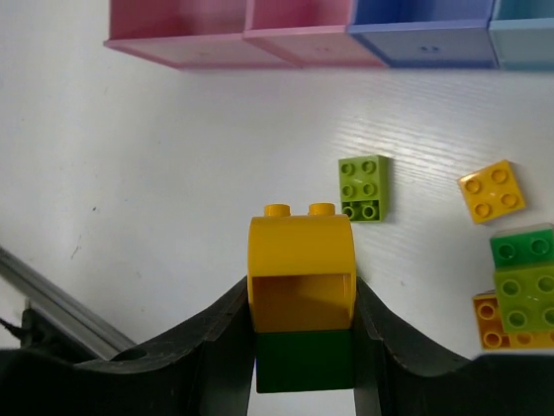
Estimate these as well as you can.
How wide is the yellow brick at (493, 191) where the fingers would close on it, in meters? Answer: 0.032 m
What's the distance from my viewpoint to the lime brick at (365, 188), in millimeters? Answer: 279 mm
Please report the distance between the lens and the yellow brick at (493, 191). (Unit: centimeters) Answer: 23.8 cm
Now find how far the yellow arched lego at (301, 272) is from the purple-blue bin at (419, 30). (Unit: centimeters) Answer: 15.3 cm
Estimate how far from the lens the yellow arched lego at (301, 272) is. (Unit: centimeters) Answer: 11.4 cm
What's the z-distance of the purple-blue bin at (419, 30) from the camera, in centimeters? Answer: 19.7 cm
